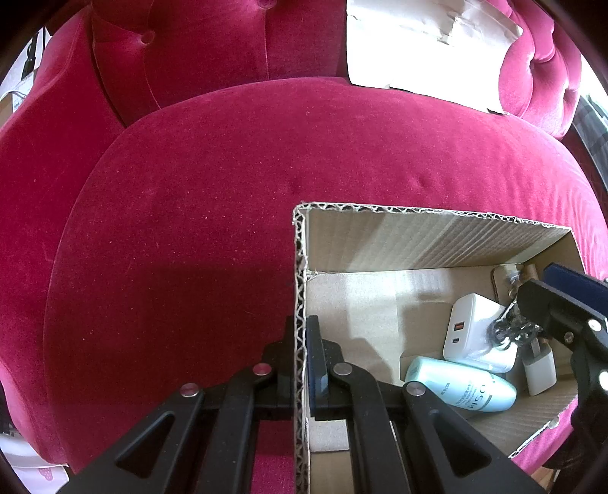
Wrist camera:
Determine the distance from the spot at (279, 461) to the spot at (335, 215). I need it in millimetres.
Around 139 millimetres.
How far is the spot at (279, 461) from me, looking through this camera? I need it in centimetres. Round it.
Somewhere near 10 centimetres.
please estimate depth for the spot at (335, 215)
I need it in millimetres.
I'd estimate 88 millimetres.
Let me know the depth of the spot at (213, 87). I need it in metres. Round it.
Depth: 0.26 metres.
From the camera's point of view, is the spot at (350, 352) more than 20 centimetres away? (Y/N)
N.
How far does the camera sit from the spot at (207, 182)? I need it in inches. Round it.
It's roughly 7 inches from the lens.
